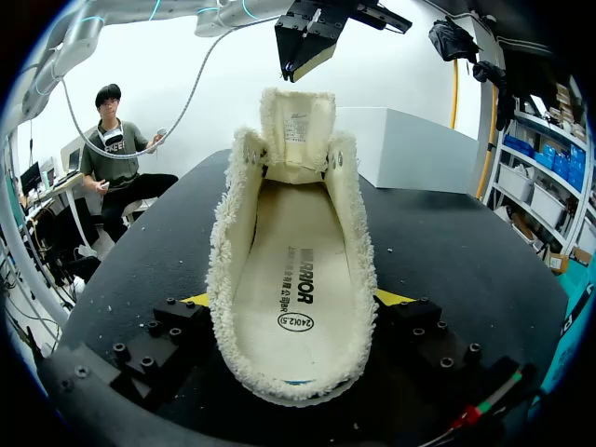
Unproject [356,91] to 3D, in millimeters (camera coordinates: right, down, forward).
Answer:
(410, -945, 1163)

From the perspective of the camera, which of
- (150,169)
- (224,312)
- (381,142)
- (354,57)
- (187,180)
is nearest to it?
(224,312)

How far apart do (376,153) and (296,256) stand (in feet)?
0.869

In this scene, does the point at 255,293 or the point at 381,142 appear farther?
the point at 381,142

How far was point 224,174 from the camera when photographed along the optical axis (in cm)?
36.7

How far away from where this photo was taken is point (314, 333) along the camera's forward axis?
80 mm

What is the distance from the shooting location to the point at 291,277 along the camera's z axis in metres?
0.113

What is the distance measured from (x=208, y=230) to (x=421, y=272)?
0.714ft

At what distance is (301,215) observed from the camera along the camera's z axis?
0.160 meters

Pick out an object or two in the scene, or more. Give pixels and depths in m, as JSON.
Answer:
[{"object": "cream insole", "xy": [293, 278], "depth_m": 0.113}]

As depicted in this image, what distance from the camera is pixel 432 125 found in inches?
10.38

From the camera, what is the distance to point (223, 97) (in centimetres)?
115.6

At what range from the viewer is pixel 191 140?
1.295 meters

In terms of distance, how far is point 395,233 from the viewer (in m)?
0.204

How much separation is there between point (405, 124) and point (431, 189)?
0.507 feet

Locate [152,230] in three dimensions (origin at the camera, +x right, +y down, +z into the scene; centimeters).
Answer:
(-18.0, 1.1, 19.0)

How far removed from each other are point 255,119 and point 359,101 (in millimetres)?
783

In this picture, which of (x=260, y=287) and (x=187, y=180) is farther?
(x=187, y=180)
